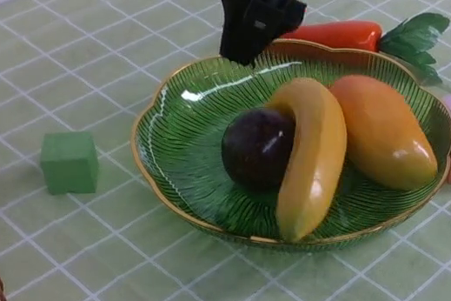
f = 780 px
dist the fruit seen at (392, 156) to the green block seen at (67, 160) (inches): 9.1
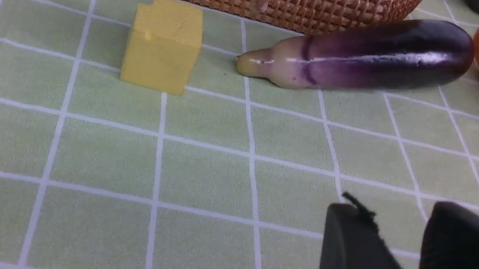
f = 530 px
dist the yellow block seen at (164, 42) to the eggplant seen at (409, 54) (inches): 5.8
